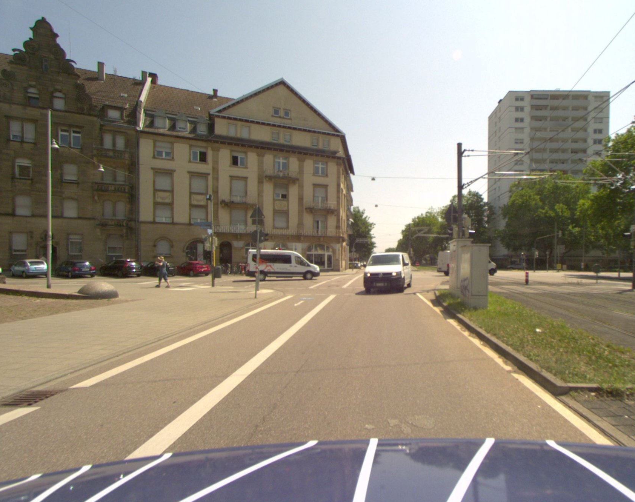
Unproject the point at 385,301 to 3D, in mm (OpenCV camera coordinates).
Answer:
(2756, 1969, 13060)

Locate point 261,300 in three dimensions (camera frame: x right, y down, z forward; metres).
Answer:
(-2.22, 2.14, 15.20)

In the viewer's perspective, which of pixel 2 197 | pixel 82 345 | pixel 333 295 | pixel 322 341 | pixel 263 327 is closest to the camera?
pixel 322 341

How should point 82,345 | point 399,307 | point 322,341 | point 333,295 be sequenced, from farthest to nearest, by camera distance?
point 333,295 > point 399,307 > point 82,345 > point 322,341

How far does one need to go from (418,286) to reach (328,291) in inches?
203

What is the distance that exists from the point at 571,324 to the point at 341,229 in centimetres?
3991

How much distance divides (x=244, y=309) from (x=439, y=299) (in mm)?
7050

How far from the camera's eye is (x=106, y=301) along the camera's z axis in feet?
47.2

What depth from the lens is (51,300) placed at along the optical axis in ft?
45.8

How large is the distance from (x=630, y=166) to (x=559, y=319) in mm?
37250

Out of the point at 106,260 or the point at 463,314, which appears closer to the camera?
the point at 463,314

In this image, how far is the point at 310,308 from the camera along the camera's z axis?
41.2ft

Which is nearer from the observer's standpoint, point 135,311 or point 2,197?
point 135,311

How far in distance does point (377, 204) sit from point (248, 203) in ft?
69.6

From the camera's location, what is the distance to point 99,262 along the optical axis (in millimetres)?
40087

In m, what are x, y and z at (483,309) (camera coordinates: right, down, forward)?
(4.52, 1.58, 8.62)

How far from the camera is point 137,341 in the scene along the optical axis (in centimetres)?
817

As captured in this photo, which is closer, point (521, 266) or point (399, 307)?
point (399, 307)

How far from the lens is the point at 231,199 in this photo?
43.5m

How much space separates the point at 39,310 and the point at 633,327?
1669cm

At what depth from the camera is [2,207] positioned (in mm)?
38329

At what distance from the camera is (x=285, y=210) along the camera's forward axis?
45.1m

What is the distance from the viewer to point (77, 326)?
32.5 feet
